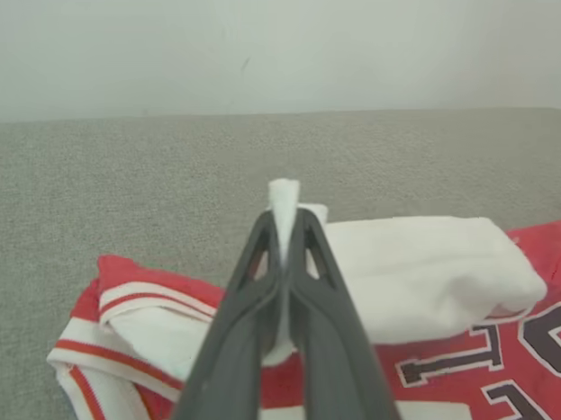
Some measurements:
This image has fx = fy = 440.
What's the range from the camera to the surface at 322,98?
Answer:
Maybe 61.4 centimetres.
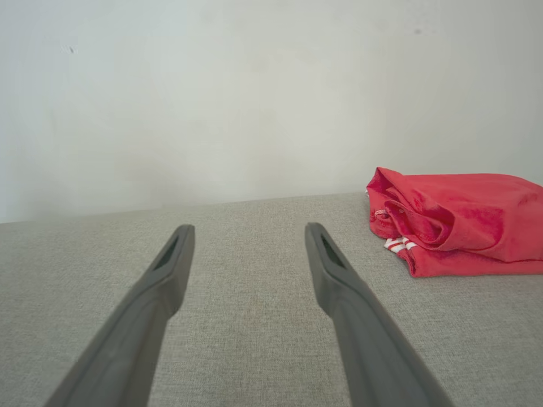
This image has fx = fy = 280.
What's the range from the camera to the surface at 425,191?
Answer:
Maybe 29.9 centimetres.
